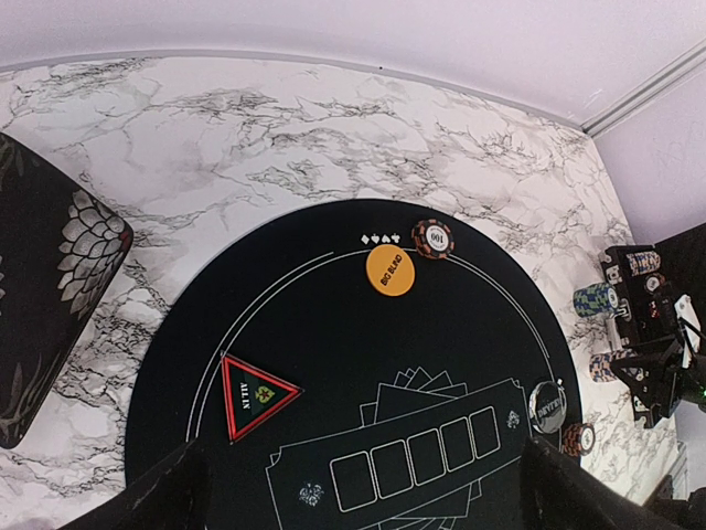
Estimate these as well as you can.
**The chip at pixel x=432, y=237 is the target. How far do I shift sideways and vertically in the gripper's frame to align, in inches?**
The sideways and vertical offset from the gripper's axis to the chip at pixel x=432, y=237 is 2.7 inches right and 1.2 inches down.

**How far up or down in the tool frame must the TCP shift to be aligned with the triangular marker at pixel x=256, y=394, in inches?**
The up/down offset of the triangular marker at pixel x=256, y=394 from the tool axis, in the gripper's own frame, is 4.0 inches down.

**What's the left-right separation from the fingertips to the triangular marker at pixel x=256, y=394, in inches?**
About 3.1 inches left, I think.

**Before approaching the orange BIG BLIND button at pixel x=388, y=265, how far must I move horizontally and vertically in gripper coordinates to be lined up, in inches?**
Move the gripper 1.0 inches right and 1.9 inches down.

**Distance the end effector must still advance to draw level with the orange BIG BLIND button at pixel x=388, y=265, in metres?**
Close to 0.247 metres.

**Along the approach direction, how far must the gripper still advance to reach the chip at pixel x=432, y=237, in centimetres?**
Something like 27.4 centimetres.

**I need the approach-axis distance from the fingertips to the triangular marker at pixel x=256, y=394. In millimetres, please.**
135 millimetres more.

